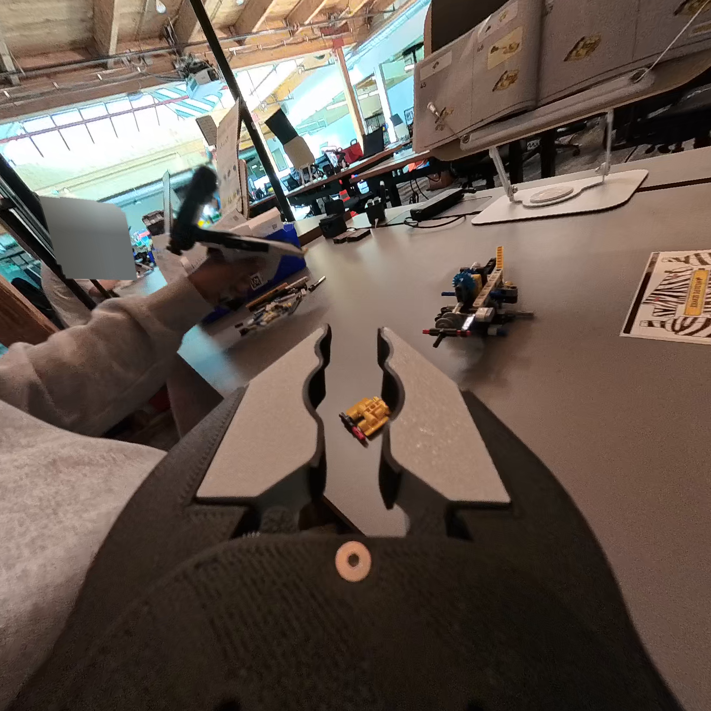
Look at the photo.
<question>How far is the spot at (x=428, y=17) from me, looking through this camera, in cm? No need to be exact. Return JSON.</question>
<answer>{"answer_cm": 46}</answer>
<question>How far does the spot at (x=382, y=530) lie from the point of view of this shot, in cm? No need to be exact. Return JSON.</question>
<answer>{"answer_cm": 18}</answer>
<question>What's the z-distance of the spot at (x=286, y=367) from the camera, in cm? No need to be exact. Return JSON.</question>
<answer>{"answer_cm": 10}</answer>
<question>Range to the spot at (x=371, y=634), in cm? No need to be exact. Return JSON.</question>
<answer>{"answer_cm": 4}</answer>
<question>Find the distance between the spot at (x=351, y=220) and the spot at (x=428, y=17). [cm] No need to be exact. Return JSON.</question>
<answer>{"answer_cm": 61}</answer>
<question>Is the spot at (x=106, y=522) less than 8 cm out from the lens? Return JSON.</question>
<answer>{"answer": false}</answer>
